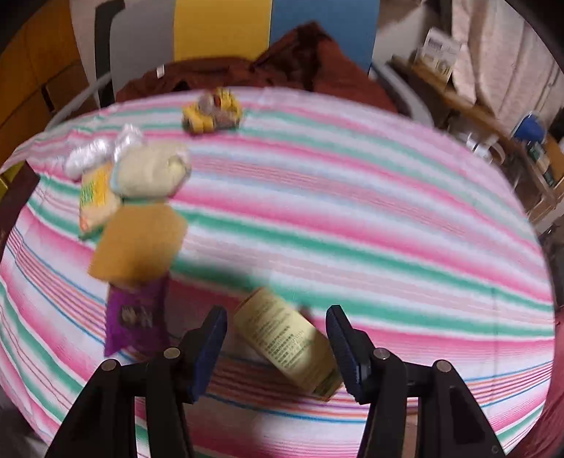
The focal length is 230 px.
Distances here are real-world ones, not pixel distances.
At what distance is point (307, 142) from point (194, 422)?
0.287m

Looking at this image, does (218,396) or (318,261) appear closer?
(218,396)

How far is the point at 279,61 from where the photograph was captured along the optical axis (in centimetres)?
55.6

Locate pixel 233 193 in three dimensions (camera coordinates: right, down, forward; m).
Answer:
(-0.045, -0.033, 0.202)

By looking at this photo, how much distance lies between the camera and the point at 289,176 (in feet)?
0.713

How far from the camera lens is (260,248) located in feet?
0.567

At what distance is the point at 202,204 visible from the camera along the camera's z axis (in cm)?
19.3

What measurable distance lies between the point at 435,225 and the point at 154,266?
263 millimetres

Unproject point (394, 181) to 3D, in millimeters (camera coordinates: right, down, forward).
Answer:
(128, -56, 229)

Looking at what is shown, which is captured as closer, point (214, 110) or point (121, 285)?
point (121, 285)

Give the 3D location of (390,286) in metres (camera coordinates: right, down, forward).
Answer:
(0.088, 0.045, 0.162)

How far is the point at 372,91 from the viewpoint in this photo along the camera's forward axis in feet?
1.561

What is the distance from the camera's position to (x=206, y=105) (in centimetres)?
21.7

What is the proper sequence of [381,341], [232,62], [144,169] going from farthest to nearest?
1. [232,62]
2. [144,169]
3. [381,341]

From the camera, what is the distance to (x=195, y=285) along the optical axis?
0.151 meters

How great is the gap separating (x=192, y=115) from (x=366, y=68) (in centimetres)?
76.8

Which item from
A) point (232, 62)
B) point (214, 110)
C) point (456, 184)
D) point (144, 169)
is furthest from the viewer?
point (232, 62)

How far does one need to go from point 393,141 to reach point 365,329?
10.20 inches

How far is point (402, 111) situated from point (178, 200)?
0.537 meters

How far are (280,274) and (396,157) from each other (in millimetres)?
220

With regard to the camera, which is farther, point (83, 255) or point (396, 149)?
point (396, 149)

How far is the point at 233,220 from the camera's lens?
0.607 feet

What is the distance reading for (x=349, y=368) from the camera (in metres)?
0.071
